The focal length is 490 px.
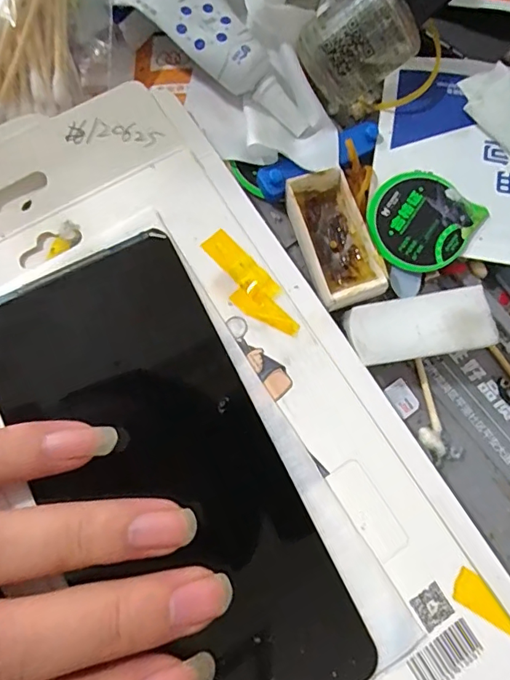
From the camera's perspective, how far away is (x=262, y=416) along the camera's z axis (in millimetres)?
158

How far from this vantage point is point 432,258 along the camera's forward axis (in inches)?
6.75

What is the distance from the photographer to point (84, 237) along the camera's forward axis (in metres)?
0.170

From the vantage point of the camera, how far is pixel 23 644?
5.07 inches

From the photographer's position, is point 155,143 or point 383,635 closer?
point 383,635

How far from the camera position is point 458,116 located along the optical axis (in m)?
0.179

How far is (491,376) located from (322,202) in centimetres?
9.0

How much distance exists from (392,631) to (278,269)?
0.118 m

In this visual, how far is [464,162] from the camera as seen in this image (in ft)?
0.580

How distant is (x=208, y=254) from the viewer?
0.170 metres

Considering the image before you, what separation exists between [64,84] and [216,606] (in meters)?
0.183

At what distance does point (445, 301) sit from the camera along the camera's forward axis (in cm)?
15.8

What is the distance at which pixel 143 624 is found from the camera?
0.135 m

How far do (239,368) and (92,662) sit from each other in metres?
0.086

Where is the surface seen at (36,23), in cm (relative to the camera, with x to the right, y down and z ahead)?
(-7.7, -11.2, 17.0)

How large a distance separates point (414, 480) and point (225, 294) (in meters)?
0.088

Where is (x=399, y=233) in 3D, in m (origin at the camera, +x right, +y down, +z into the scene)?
(0.053, -0.039, 0.173)

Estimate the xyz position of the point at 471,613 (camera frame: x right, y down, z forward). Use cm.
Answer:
(6.6, 8.2, 14.9)

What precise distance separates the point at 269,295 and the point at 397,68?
10.7cm
